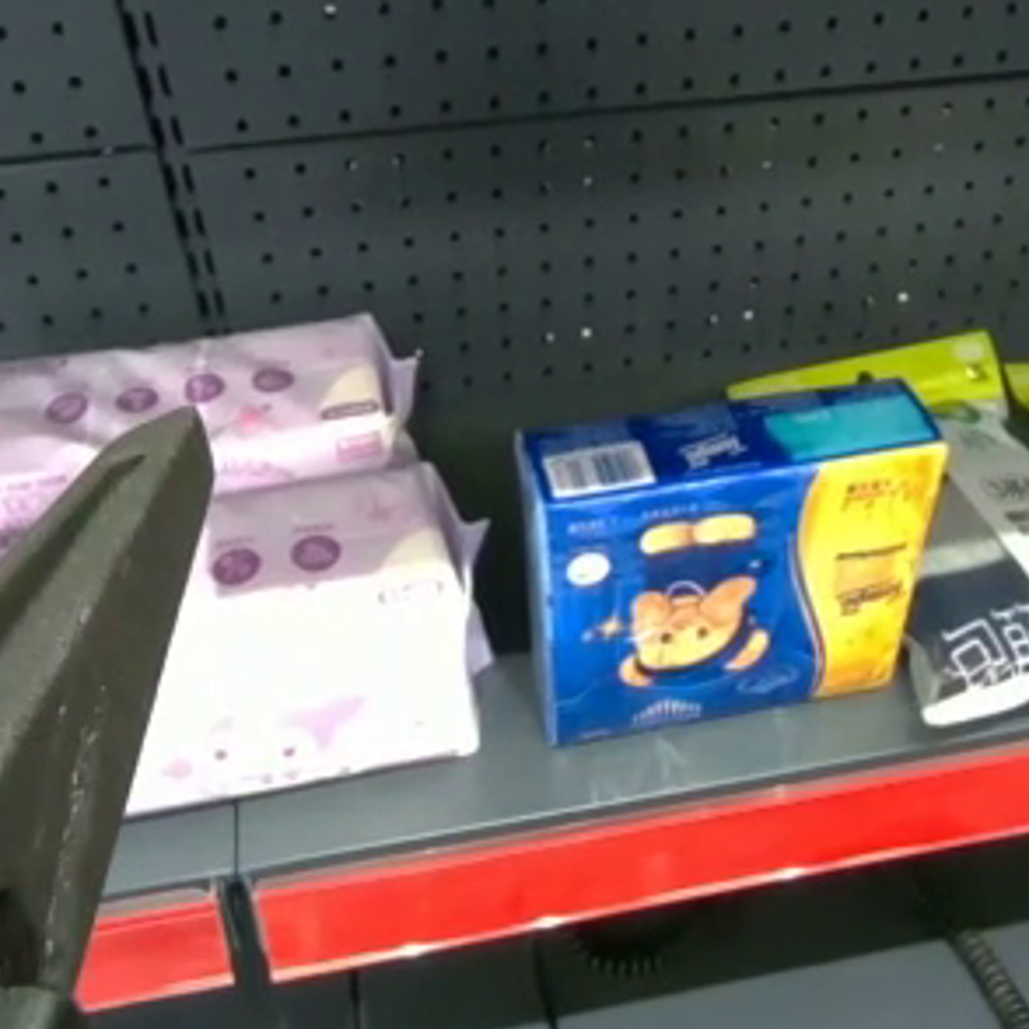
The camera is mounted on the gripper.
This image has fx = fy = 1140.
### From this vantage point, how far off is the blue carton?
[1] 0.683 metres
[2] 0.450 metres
2

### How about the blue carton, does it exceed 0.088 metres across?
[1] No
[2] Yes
2

